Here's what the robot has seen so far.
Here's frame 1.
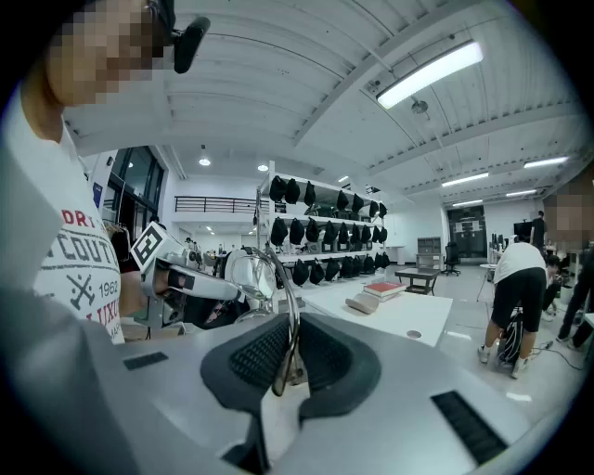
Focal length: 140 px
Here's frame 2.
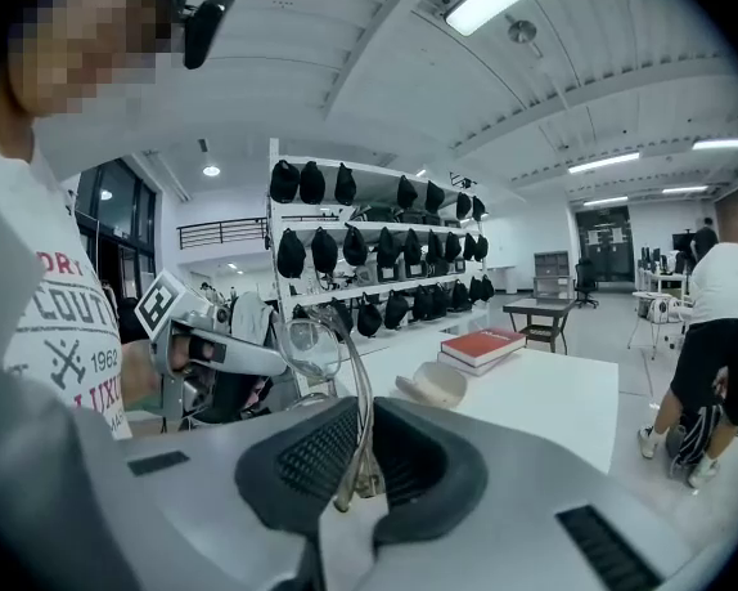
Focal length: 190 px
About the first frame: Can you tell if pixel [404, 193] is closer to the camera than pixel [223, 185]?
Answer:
yes
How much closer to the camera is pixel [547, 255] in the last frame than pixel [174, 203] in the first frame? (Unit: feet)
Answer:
4.2
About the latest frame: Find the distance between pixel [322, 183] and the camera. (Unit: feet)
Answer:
3.3
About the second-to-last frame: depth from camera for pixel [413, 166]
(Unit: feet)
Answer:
8.4
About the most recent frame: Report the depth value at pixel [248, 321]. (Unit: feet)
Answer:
4.2
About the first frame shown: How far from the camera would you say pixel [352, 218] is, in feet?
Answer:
6.8
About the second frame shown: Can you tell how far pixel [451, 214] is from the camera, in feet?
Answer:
6.5
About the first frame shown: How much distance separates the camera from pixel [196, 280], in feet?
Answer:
0.5
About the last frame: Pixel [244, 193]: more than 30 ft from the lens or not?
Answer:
no
